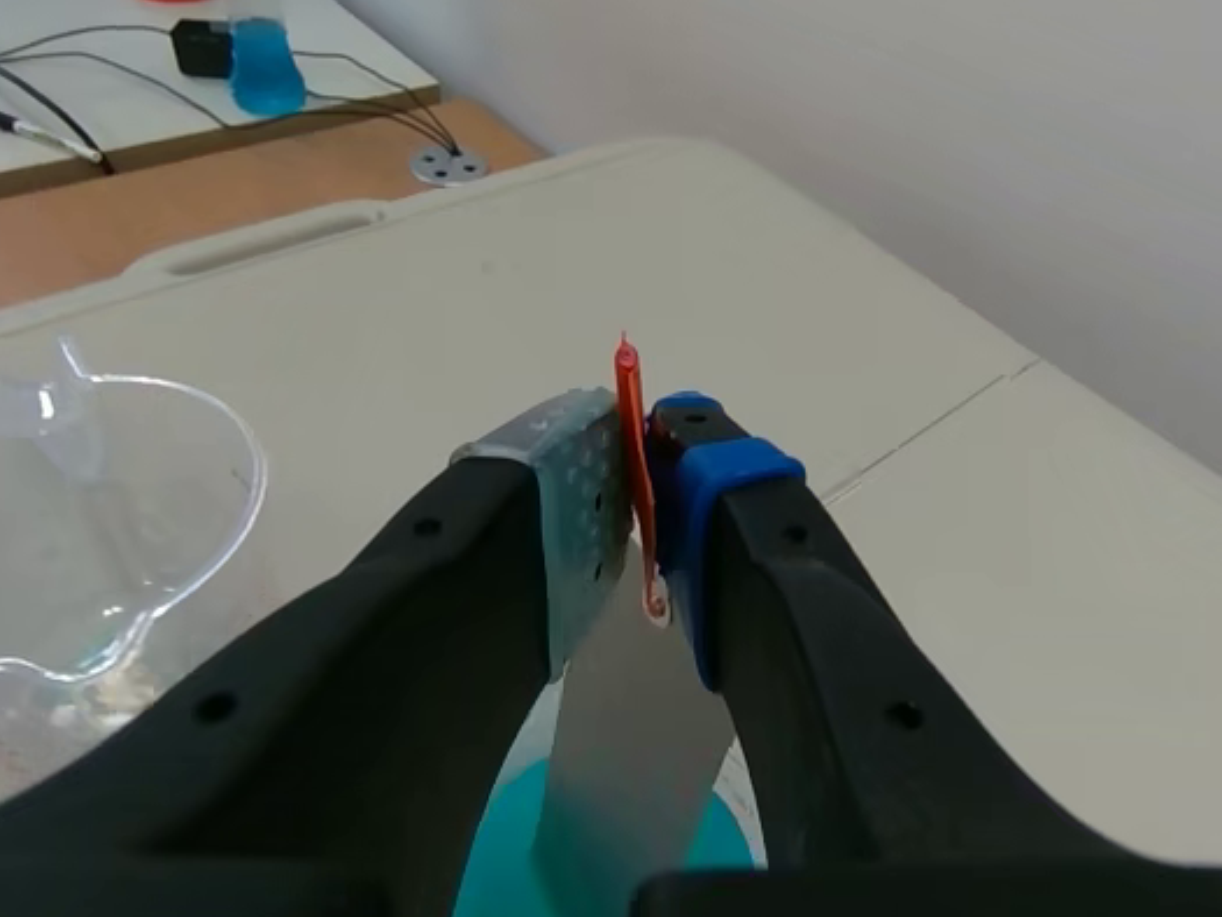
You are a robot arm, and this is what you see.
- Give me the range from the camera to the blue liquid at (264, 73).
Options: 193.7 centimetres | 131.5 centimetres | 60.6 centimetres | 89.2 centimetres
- 89.2 centimetres
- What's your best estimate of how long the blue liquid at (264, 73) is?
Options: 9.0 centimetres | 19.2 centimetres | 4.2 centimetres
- 9.0 centimetres
